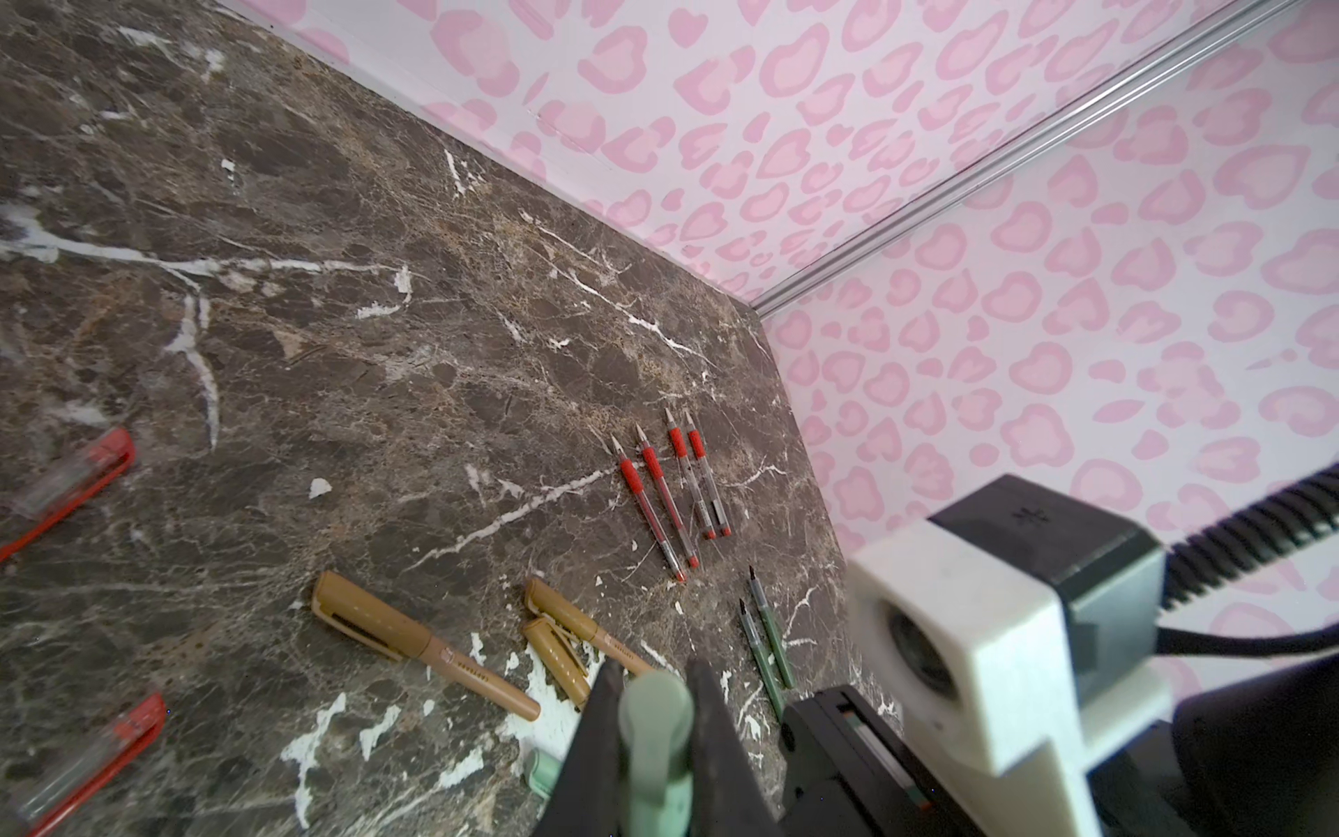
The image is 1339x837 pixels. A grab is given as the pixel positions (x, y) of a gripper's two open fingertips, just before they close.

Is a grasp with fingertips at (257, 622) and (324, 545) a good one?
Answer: No

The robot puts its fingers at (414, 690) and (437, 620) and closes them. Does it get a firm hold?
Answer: Yes

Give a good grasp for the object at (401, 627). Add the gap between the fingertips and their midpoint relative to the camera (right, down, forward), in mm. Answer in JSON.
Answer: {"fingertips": [[416, 697], [451, 619]], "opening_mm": 37, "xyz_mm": [-114, 116, 243]}

